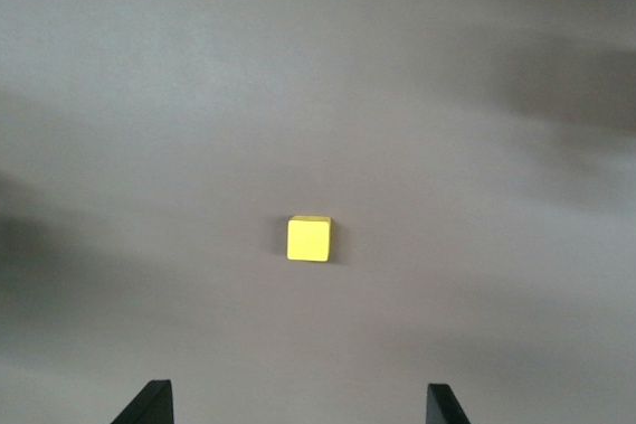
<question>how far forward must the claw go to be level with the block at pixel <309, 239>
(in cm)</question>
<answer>Approximately 37.1 centimetres.</answer>
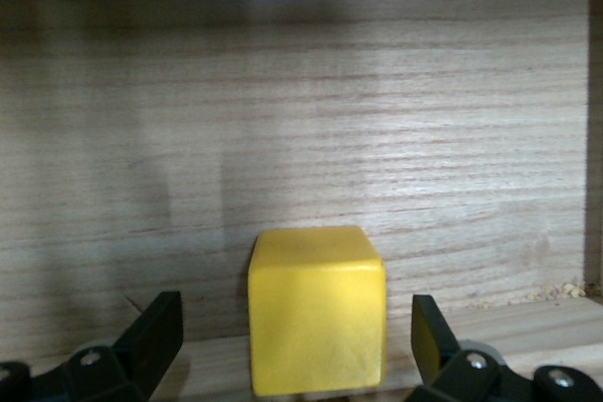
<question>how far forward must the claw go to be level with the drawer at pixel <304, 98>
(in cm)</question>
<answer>Approximately 2.5 centimetres.</answer>
